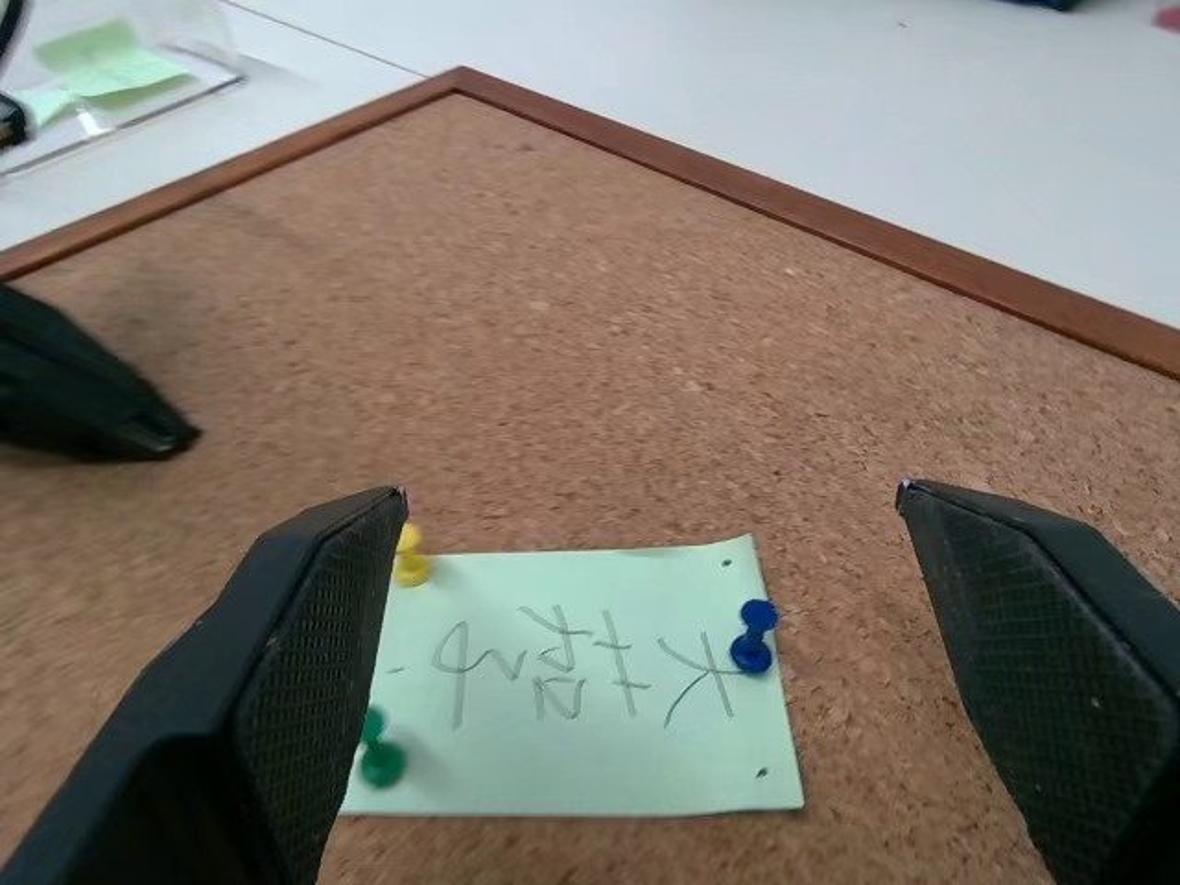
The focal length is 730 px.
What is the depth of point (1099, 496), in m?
0.156
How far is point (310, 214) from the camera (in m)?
0.257
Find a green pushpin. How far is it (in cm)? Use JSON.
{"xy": [382, 760], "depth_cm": 12.4}
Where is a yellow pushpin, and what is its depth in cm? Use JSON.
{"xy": [412, 566], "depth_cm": 15.0}
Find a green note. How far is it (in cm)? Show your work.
Location: (550, 683)
Opposite edges: (557, 552), (572, 813)
Size in pixels = sqrt((572 - 557)^2 + (813 - 552)^2) = 261 px
Real size ≈ 5.1 cm
Distance = focal length * real size / size in pixels = 730 * 5.1 / 261 = 14.3 cm
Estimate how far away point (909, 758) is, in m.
0.122
